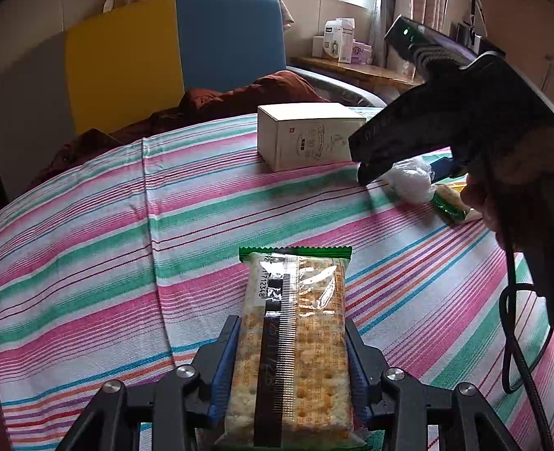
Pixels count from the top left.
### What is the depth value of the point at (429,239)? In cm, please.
18

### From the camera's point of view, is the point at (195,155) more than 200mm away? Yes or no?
yes

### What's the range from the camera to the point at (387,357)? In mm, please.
106

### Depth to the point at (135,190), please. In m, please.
0.21

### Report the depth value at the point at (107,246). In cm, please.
16

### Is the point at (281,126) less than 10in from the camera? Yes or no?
yes

